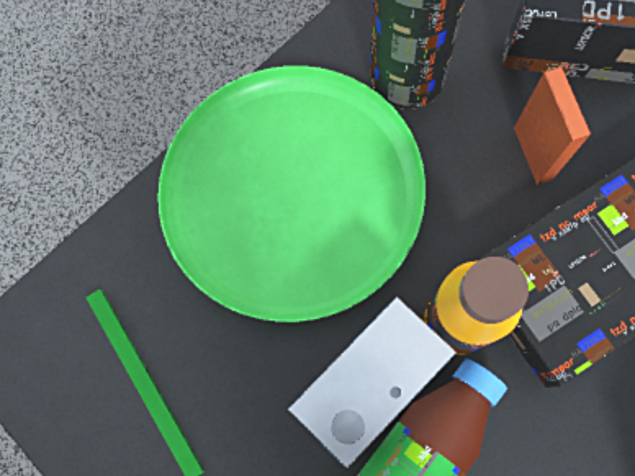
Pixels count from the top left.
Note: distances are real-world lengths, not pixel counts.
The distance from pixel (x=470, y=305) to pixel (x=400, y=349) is 5.3 cm.
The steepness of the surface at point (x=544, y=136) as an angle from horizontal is 90°.
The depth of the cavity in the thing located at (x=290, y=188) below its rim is 1.3 cm.
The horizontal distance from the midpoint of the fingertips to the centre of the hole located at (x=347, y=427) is 1.0 cm.
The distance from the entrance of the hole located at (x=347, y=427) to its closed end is 1.0 cm.
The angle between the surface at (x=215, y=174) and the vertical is 90°.
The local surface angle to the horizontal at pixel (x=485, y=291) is 0°.
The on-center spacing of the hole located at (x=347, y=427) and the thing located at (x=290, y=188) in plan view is 15.7 cm.
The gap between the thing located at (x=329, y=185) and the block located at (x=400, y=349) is 1.8 cm.
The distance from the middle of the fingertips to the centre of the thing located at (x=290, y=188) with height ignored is 16.8 cm.
